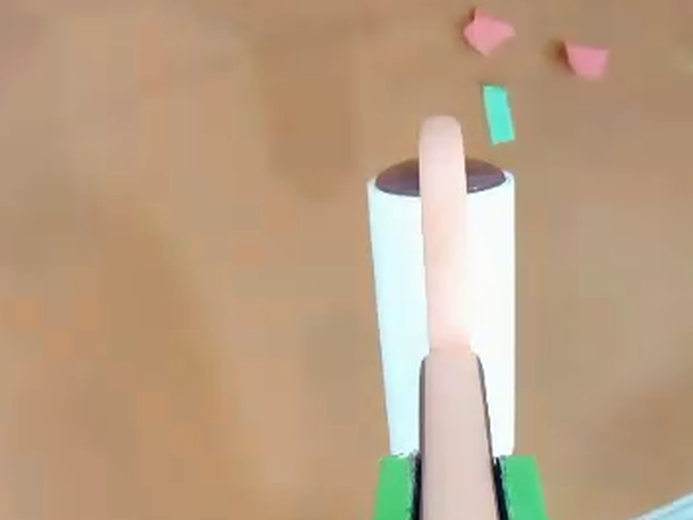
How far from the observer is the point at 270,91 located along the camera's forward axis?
14.56 inches

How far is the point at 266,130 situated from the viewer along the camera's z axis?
0.38 metres

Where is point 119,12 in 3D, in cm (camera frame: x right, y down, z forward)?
(-11.7, -12.4, 33.6)

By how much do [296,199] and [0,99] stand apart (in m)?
0.17

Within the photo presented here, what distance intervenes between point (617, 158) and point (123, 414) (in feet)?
1.14

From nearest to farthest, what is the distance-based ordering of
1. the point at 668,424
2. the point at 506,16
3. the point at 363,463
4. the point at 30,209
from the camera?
the point at 30,209, the point at 506,16, the point at 363,463, the point at 668,424

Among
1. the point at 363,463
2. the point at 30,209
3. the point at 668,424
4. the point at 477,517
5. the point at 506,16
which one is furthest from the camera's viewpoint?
the point at 668,424

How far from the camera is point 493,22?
0.39 m

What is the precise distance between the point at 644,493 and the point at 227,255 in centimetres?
40.1

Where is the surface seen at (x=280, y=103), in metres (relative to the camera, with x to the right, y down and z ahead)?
(-0.036, -0.083, 0.373)

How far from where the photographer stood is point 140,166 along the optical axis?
14.13 inches

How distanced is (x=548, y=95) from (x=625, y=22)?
77 mm

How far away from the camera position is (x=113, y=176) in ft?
1.17

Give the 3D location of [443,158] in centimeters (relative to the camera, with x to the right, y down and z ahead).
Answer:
(2.2, -2.3, 16.0)

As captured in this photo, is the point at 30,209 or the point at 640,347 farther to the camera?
the point at 640,347

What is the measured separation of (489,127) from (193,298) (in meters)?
0.20

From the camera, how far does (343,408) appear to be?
0.43 metres

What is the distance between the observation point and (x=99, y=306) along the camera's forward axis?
14.56 inches

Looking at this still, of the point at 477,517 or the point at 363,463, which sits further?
the point at 363,463

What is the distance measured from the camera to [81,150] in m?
0.35

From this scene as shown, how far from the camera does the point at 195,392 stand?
399 mm

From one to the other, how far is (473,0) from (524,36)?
4.0 centimetres
